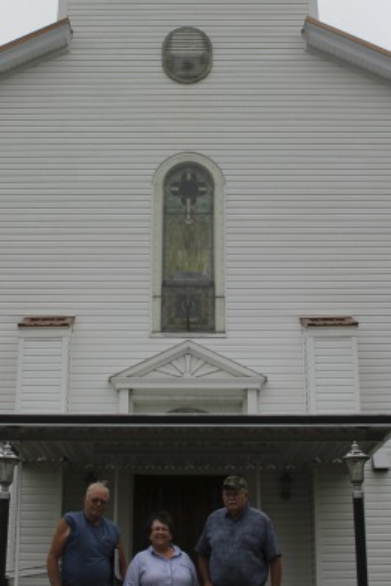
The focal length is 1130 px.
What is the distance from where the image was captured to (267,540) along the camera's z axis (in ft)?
28.9

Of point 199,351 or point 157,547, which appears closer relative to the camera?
point 157,547

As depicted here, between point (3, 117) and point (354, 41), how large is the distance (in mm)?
5455

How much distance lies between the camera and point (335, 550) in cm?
1508

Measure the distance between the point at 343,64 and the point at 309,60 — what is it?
0.53 m

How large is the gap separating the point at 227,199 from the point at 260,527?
334 inches

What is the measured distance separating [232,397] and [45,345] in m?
2.67

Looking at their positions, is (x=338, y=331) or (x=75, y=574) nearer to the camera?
(x=75, y=574)

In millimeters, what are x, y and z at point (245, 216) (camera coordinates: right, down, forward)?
(732, -1118, 16578)

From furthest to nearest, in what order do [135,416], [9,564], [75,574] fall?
1. [9,564]
2. [135,416]
3. [75,574]

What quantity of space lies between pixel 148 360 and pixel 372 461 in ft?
11.0

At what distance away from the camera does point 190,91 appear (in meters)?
17.2

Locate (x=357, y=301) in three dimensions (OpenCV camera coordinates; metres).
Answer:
(2.30, 0.12, 16.18)

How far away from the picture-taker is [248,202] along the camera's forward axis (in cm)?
1666

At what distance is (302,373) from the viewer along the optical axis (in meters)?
15.7

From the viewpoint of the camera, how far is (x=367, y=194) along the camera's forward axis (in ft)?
54.7

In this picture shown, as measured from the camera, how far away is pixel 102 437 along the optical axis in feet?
42.8

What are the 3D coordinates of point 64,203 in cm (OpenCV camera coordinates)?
(-192, -132, 1657)

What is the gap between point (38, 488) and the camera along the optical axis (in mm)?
15283

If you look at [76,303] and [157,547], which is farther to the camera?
[76,303]

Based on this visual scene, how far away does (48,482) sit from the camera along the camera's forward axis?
50.1 ft

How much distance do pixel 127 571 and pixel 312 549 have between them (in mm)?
6891

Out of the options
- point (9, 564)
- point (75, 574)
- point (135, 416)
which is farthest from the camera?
point (9, 564)
